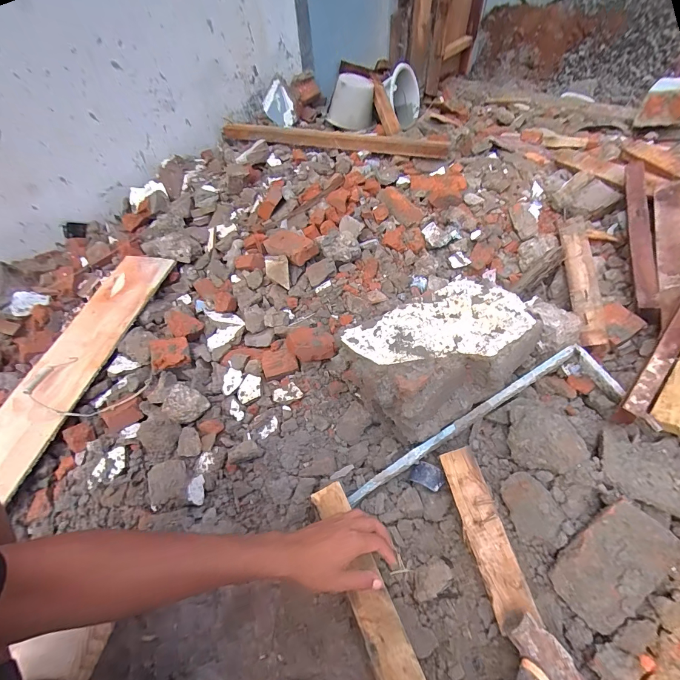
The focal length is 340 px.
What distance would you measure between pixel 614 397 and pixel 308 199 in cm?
93.6

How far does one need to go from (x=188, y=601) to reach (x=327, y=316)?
2.048 feet

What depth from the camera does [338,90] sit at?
140.4cm

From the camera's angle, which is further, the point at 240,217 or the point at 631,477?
the point at 240,217

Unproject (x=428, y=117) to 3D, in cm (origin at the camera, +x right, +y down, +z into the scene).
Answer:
(40.7, -102.1, 157.6)

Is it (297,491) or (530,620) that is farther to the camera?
(297,491)

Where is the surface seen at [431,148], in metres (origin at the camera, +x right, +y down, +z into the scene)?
(0.303, -0.630, 1.133)

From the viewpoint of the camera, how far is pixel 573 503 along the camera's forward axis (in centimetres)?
53.3

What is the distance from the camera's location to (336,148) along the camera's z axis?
1.245 metres

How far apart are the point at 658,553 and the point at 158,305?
1124 millimetres

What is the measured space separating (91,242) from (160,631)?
115.9cm

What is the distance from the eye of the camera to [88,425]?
0.750m

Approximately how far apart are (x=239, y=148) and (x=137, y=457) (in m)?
1.149

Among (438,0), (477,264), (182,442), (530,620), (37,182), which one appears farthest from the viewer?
(438,0)

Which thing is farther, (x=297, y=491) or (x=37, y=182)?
(x=37, y=182)

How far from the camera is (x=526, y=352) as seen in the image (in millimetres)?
673

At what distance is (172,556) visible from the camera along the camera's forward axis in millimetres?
358

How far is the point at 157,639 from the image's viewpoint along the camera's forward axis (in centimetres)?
51.1

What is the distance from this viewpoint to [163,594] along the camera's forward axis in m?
0.351

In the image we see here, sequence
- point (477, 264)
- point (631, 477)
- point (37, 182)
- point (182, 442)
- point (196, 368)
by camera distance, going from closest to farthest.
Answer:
point (631, 477) → point (182, 442) → point (196, 368) → point (477, 264) → point (37, 182)

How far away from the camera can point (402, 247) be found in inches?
38.21

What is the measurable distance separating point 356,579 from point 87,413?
708 mm

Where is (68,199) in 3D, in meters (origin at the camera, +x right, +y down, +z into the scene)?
(-0.882, -0.455, 1.115)
